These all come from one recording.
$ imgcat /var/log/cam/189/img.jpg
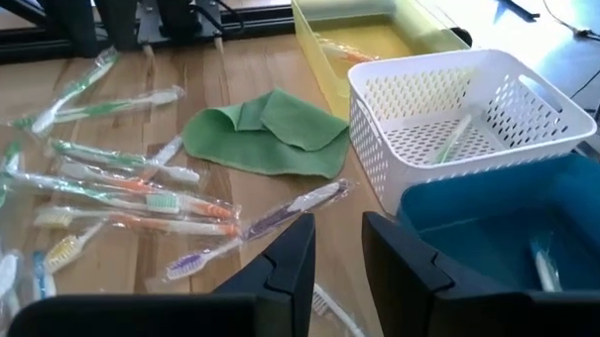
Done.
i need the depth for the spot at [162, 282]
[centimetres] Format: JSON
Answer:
{"result_cm": 26.7}
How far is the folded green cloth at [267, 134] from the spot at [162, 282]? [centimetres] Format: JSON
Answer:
{"result_cm": 18.6}
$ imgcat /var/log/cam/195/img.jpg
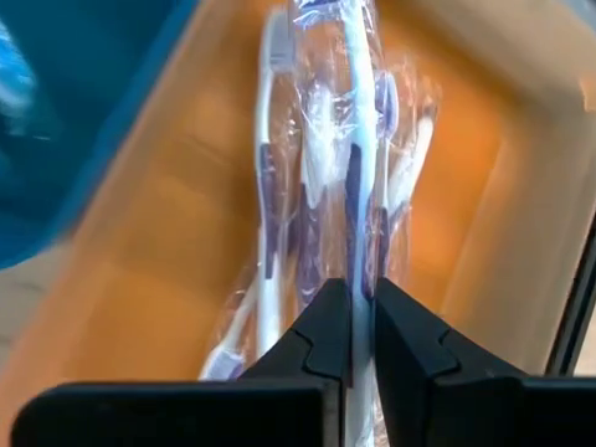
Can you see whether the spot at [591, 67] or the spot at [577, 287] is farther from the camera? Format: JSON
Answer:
{"result": "spot at [577, 287]"}
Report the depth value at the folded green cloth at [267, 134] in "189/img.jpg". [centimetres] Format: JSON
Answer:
{"result_cm": 37.4}
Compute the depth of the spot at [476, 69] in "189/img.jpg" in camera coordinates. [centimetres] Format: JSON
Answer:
{"result_cm": 36.2}
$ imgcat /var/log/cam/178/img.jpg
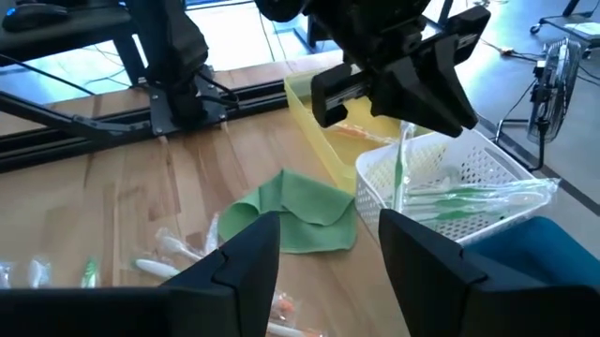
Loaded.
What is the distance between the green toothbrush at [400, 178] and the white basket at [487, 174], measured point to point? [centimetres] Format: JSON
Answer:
{"result_cm": 13.2}
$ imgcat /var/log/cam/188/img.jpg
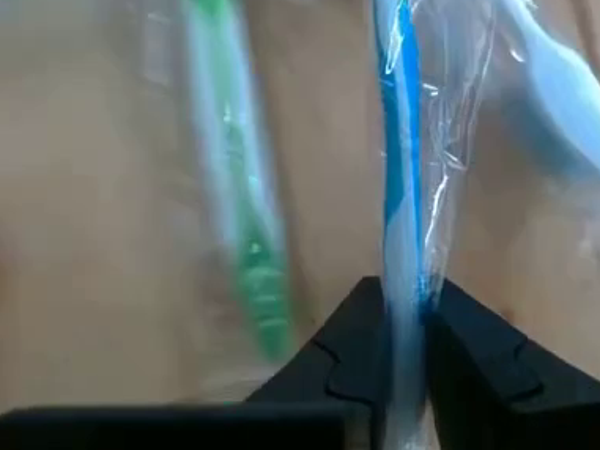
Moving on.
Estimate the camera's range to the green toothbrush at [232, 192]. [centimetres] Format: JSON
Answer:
{"result_cm": 12.1}
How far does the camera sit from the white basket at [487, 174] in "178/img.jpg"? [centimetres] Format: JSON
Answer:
{"result_cm": 41.3}
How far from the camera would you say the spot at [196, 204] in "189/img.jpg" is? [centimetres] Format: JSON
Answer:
{"result_cm": 30.9}
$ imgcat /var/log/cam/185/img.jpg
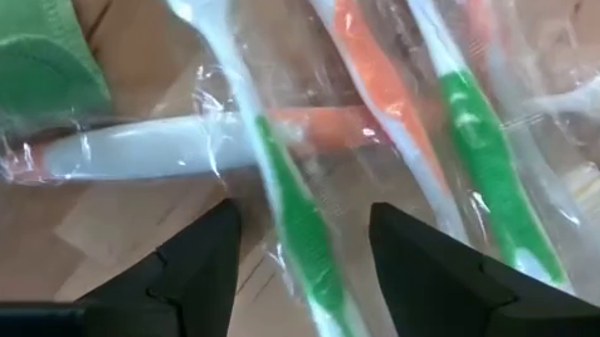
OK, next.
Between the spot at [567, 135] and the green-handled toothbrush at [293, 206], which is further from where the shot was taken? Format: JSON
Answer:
{"result": "spot at [567, 135]"}
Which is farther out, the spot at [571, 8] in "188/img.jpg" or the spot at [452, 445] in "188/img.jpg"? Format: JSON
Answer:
{"result": "spot at [571, 8] in \"188/img.jpg\""}
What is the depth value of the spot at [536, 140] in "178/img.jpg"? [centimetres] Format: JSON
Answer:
{"result_cm": 159.5}
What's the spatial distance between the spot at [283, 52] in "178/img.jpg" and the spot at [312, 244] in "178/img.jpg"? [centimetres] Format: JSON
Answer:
{"result_cm": 234.0}
